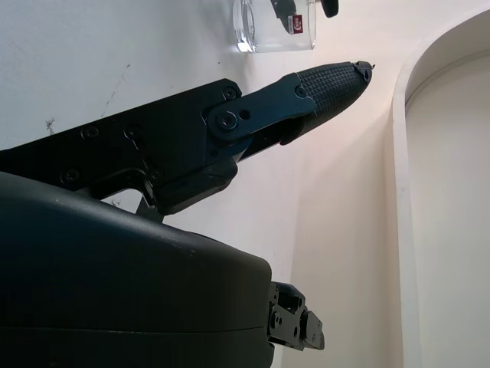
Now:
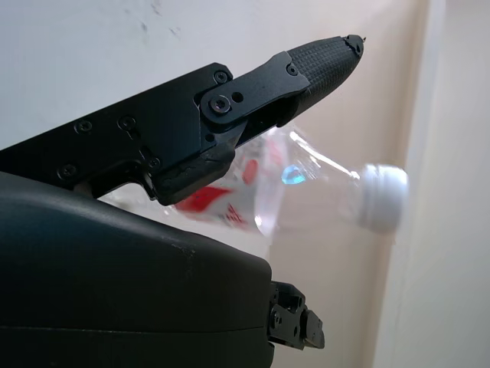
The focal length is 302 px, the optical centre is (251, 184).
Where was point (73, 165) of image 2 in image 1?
on the gripper
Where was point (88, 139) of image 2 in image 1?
on the gripper
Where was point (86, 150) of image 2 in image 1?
on the gripper
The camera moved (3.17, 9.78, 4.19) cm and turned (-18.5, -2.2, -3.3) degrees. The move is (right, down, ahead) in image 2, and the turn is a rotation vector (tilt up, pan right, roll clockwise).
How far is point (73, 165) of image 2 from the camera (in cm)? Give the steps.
Match in image 1: it moves with the camera, so can't triangulate
Estimated depth ~ 6.7 cm
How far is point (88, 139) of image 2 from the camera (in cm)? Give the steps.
Match in image 1: it moves with the camera, so can't triangulate
Estimated depth ~ 6.9 cm
